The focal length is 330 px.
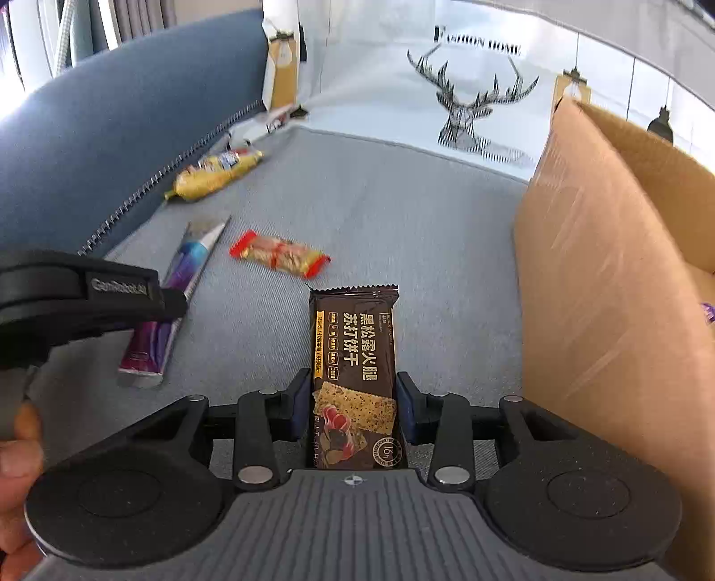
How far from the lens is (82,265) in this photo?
75 mm

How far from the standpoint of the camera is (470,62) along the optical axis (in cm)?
35.6

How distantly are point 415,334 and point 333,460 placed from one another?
0.361 ft

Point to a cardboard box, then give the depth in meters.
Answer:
(603, 267), 0.111 meters

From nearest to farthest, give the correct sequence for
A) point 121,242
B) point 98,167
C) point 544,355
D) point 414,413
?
point 414,413 < point 544,355 < point 98,167 < point 121,242

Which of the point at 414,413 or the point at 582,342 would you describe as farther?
the point at 582,342

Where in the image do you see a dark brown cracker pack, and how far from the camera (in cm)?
(352, 343), 14.4 cm

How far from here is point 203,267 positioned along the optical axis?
0.779 ft

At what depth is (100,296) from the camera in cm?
8.2

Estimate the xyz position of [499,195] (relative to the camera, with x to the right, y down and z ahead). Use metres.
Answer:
(0.146, -0.104, 0.301)

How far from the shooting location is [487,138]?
0.38 metres

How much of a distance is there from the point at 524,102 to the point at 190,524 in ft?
1.71

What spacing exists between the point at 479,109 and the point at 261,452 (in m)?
0.48

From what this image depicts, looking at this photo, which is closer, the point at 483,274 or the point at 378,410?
the point at 378,410

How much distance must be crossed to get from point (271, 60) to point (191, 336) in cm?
35.9

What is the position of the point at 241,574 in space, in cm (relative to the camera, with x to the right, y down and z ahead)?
(-1.6, 3.8, 3.3)

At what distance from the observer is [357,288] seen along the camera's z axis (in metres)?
0.16

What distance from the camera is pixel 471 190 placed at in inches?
11.96

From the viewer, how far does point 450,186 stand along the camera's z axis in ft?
1.00
